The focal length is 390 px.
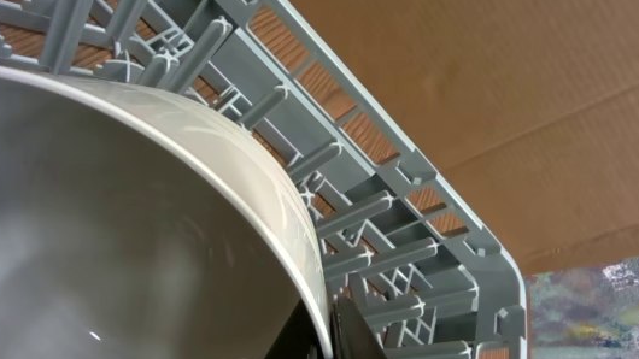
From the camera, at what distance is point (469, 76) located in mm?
407

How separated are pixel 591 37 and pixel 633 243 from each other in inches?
10.51

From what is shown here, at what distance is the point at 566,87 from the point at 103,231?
16.40 inches

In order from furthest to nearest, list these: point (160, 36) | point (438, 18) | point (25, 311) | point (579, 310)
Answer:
point (579, 310), point (438, 18), point (160, 36), point (25, 311)

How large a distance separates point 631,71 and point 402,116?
8.72 inches

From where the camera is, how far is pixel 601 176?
42.1cm

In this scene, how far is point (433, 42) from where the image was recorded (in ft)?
1.310

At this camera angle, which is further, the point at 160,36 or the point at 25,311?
the point at 160,36

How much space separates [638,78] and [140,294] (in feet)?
1.434

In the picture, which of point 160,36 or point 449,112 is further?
point 449,112

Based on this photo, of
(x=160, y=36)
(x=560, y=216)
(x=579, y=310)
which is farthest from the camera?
(x=579, y=310)

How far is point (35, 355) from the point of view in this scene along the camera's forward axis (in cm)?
12.2

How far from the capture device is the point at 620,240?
460 millimetres

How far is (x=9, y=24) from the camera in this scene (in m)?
0.238

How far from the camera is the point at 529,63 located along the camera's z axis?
1.237 ft

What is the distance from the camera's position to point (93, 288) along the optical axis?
0.438 feet

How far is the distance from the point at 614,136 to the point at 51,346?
0.479 metres

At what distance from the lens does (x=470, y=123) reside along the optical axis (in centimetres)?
43.8

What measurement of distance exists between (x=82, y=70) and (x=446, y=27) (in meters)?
0.321

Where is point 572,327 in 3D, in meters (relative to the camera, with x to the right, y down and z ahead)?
(0.385, 0.225, 0.587)

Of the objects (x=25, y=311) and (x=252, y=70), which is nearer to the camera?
(x=25, y=311)

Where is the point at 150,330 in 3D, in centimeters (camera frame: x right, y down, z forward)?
(-6.0, 5.3, 13.9)

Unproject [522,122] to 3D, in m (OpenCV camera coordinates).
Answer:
(0.220, -0.062, 0.416)
